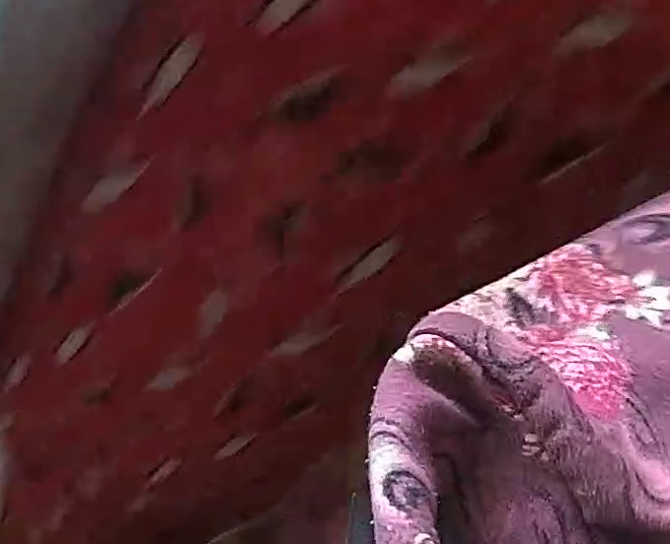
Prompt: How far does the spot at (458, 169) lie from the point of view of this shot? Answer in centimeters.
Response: about 32.4 cm

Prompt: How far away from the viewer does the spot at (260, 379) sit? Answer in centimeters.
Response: about 44.2 cm

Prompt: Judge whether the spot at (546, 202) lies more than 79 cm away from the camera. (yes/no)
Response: no

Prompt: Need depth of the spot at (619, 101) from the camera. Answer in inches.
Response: about 11.4 in

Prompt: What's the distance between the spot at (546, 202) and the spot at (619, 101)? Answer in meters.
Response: about 0.075 m

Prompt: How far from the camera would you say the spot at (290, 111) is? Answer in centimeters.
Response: about 30.8 cm

